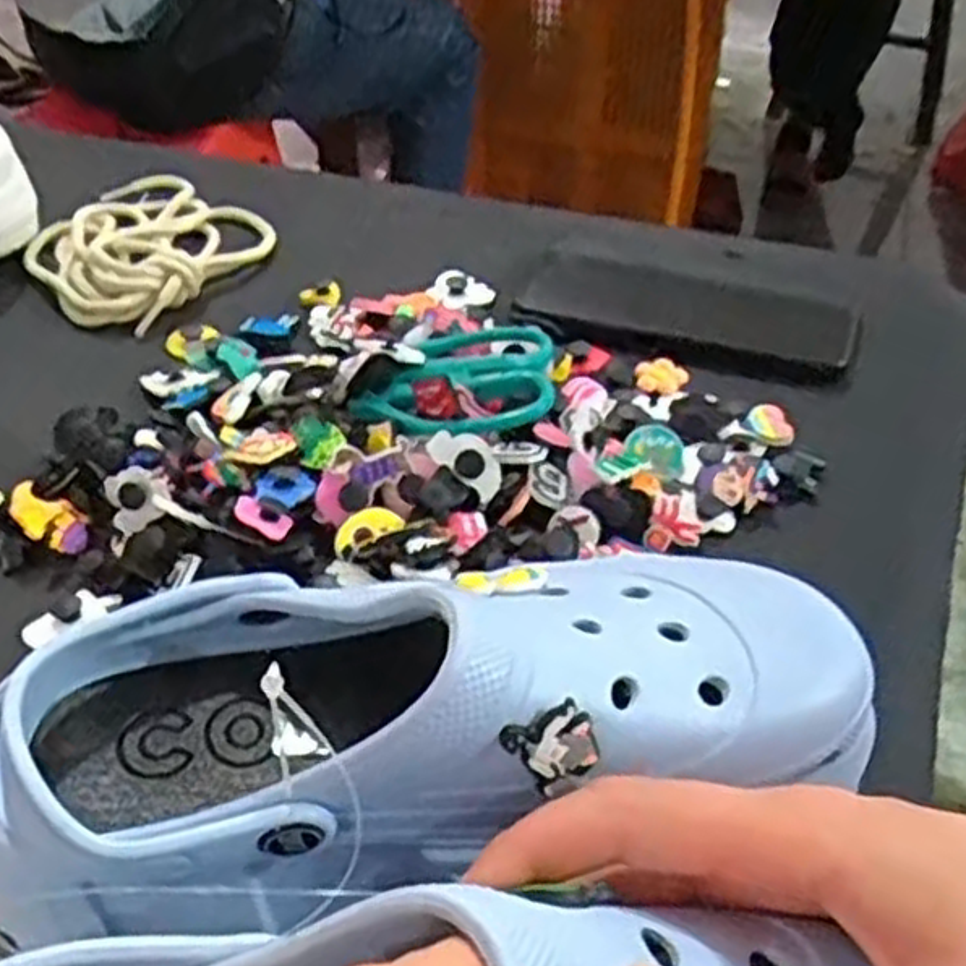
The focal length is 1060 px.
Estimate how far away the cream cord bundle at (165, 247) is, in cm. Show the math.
Opposite edges: (70, 323), (250, 211)
Real size ≈ 11.7 cm
Apparent size = sqrt((250 - 70)^2 + (323 - 211)^2) = 212 px
Distance from the camera = focal length * real size / apparent size = 1060 * 11.7 / 212 = 58.5 cm
